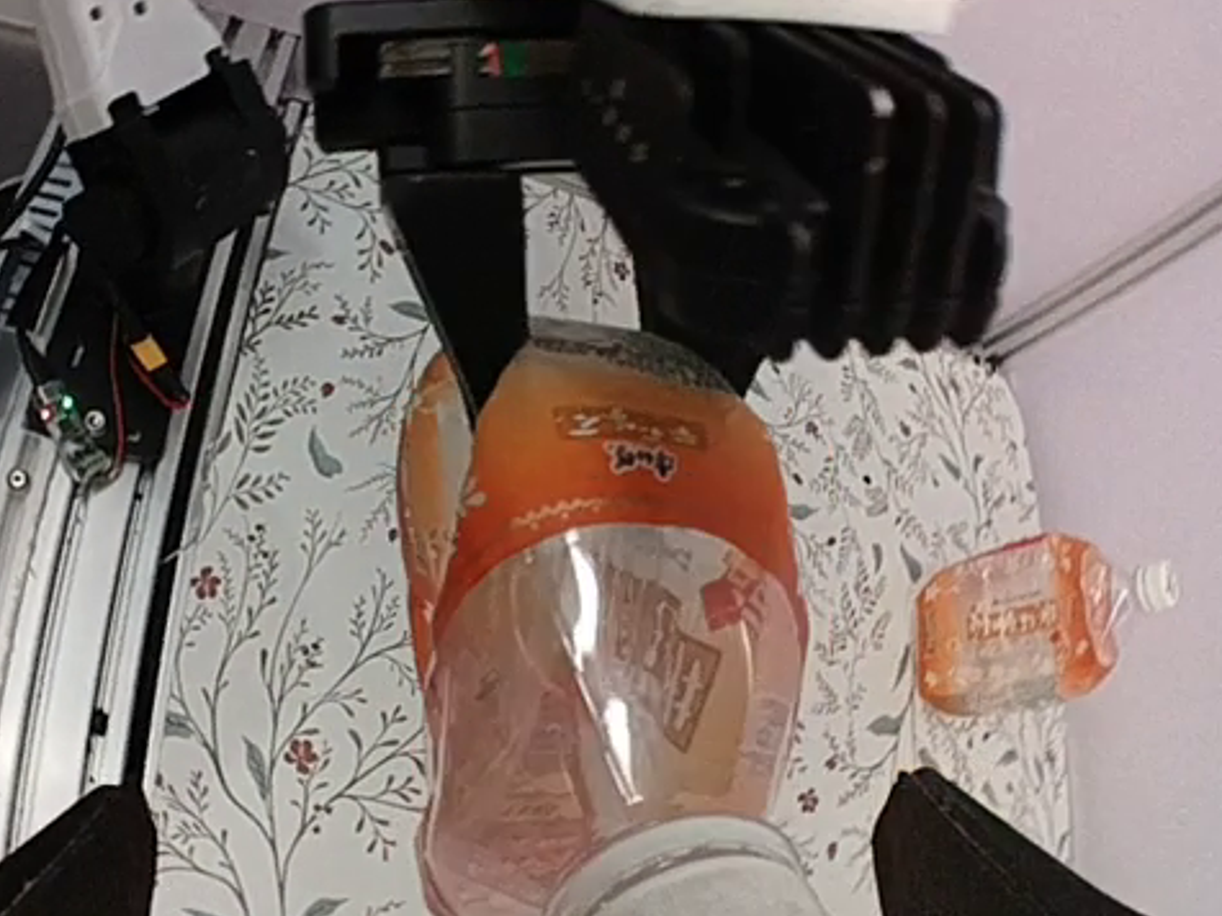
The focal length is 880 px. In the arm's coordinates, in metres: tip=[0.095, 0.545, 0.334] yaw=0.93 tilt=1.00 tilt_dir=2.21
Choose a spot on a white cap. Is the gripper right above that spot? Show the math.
White cap: pixel (690, 914)
Spot straight below the gripper: (433, 836)
Offset right in the image ≈ 0.010 m
Offset up in the image ≈ -0.010 m
Image right, in the arm's axes = (cos(yaw), sin(yaw)) = (cos(0.93), sin(0.93)) = (0.598, 0.802)
Image up, in the arm's axes = (-sin(yaw), cos(yaw)) = (-0.802, 0.598)
Move = offset right × image right + offset up × image up = 0.010 × (0.598, 0.802) + (-0.010) × (-0.802, 0.598) = (0.014, 0.002) m
Target = tip + move = (0.095, 0.545) + (0.014, 0.002) = (0.109, 0.547) m
Distance to move = √(0.014² + 0.002²) = 0.014 m
Lined up (within 0.02 m)? 0.014 < 0.02, so yes
